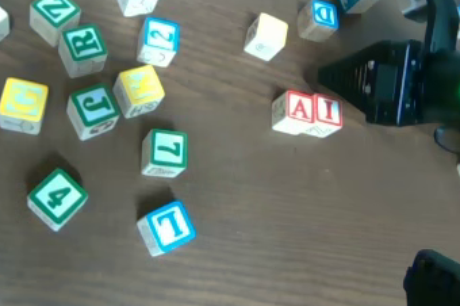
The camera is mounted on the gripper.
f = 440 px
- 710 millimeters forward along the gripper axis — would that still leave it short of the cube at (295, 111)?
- no
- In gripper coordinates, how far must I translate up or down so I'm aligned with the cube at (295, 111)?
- Go 95 millimeters down.
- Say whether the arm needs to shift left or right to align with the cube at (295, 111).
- From what I can see, right.
